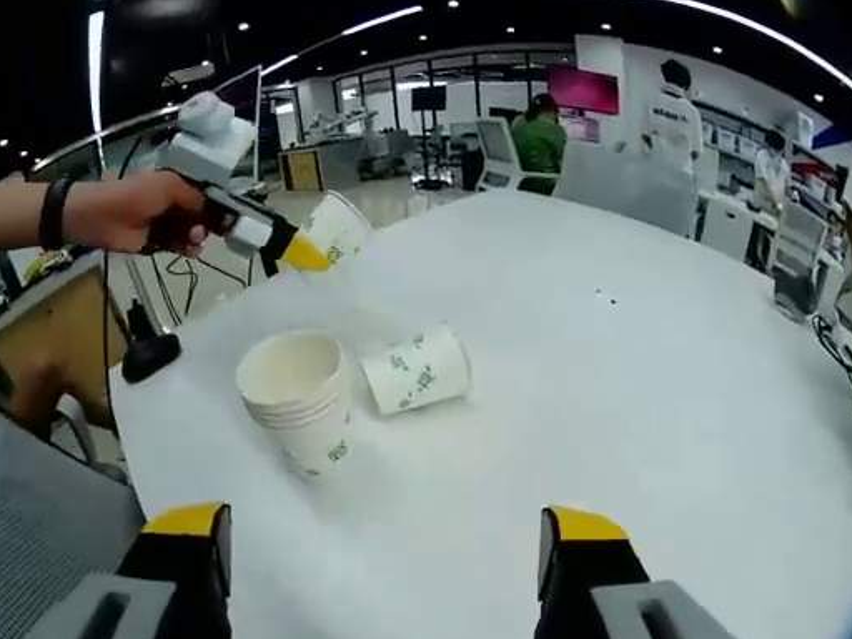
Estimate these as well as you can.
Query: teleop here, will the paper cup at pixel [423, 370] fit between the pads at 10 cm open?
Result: Yes
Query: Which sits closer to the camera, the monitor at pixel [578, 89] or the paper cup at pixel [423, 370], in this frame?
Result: The paper cup
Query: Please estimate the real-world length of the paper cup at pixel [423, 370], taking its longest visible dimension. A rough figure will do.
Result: 8 cm
